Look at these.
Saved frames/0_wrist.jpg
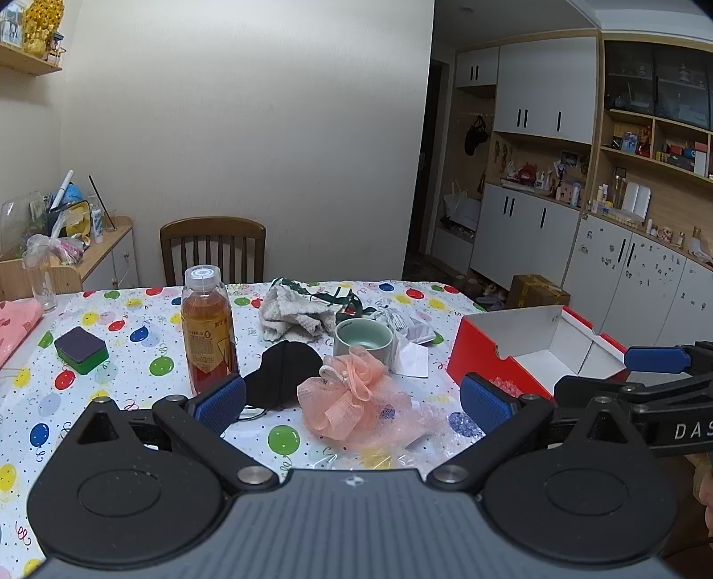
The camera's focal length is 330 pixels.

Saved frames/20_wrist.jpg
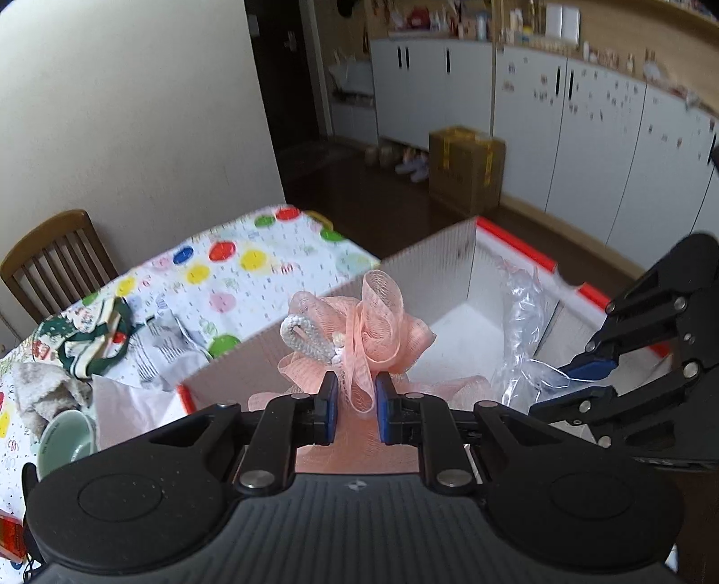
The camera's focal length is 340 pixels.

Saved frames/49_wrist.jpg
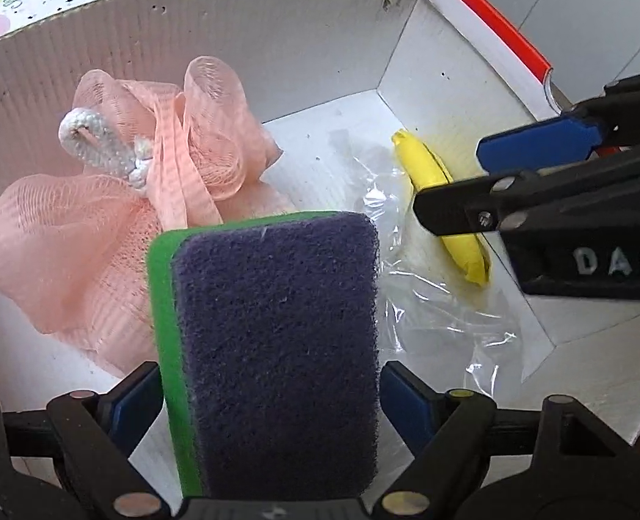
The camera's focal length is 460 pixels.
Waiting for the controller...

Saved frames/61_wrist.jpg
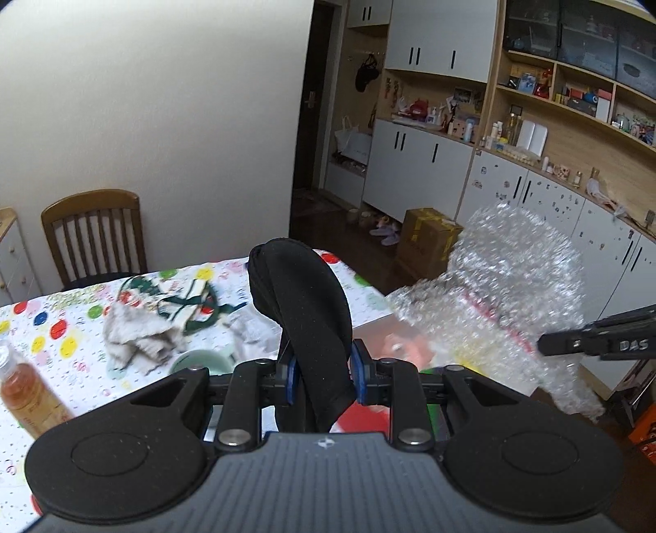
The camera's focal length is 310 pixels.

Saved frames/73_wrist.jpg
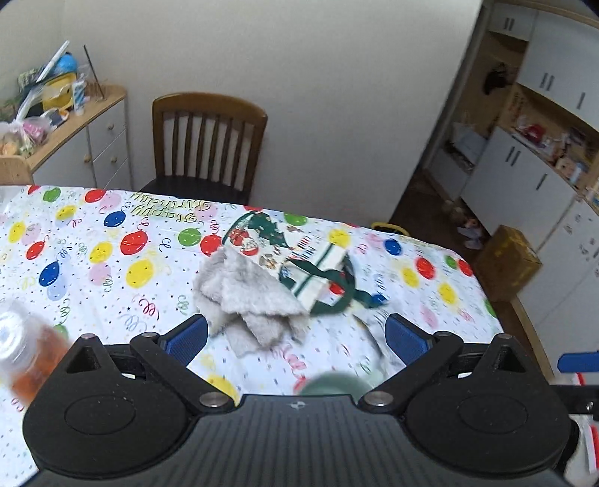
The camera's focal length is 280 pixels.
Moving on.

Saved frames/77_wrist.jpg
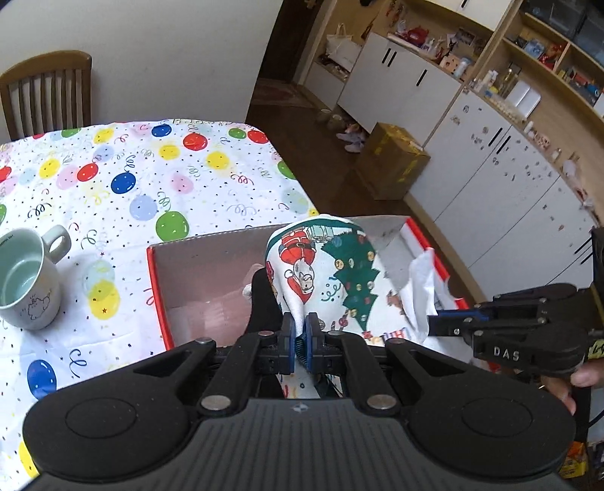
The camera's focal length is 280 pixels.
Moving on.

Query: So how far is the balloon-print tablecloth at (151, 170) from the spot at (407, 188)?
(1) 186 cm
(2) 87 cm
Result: (1)
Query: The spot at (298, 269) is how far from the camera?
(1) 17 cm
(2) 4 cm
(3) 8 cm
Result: (1)
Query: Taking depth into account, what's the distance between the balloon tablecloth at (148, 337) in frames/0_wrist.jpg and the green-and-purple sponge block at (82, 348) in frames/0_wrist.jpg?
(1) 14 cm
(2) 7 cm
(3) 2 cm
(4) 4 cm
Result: (1)
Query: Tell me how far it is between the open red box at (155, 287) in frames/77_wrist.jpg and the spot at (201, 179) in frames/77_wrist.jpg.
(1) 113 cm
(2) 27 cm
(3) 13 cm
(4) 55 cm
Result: (2)
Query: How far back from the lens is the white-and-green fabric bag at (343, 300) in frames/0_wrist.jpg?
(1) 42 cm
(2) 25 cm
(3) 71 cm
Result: (3)
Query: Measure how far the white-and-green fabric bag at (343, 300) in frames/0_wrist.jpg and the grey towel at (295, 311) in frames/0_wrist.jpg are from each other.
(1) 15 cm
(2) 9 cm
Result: (1)
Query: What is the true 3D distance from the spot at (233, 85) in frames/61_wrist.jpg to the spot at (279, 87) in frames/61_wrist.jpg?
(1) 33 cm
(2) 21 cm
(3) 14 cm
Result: (2)
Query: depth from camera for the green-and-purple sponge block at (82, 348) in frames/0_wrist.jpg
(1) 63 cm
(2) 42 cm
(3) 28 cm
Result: (2)
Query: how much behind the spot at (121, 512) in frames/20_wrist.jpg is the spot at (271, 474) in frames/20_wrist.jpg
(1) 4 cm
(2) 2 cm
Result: (2)
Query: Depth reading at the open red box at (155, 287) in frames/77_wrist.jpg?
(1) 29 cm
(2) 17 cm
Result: (2)
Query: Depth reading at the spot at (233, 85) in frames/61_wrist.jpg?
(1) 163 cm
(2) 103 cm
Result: (2)
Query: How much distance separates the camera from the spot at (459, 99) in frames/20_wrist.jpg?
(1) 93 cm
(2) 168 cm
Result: (2)
